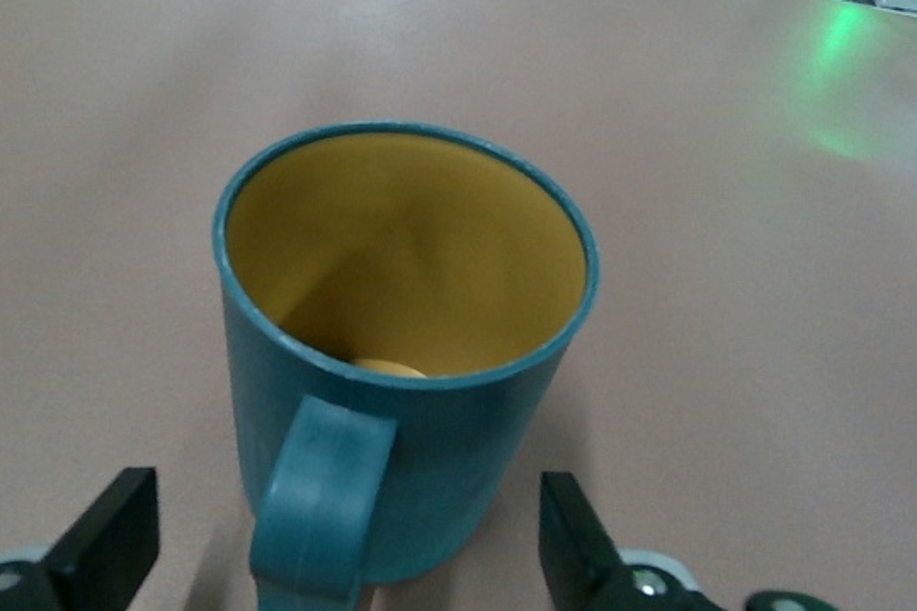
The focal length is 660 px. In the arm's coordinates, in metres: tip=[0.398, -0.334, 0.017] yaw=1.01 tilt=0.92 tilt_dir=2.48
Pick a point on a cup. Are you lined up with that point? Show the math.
Cup: pixel (409, 273)
Where the gripper would land, going straight down: (345, 528)
Offset right in the image ≈ 0.014 m
Offset up in the image ≈ 0.053 m
Image right, in the arm's axes = (cos(yaw), sin(yaw)) = (cos(1.01), sin(1.01)) = (0.532, 0.847)
Image up, in the arm's axes = (-sin(yaw), cos(yaw)) = (-0.847, 0.532)
Move = offset right × image right + offset up × image up = 0.014 × (0.532, 0.847) + 0.053 × (-0.847, 0.532) = (-0.037, 0.040) m
Target = tip + move = (0.398, -0.334) + (-0.037, 0.040) = (0.361, -0.294) m
Length of the move = √((-0.037)² + 0.040²) = 0.054 m
Lined up (within 0.02 m)? 0.054 ≥ 0.02, so no
